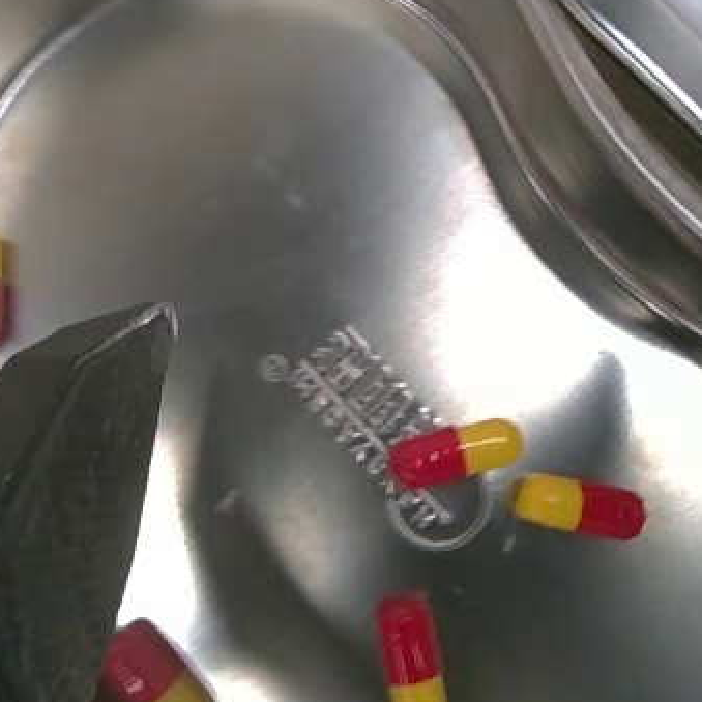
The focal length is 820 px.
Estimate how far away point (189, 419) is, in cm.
12.5
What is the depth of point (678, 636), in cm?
12.0
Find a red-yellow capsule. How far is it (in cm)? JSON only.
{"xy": [450, 454], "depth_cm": 12.0}
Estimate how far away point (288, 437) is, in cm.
12.6
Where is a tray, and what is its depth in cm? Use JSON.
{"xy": [247, 85], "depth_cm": 13.7}
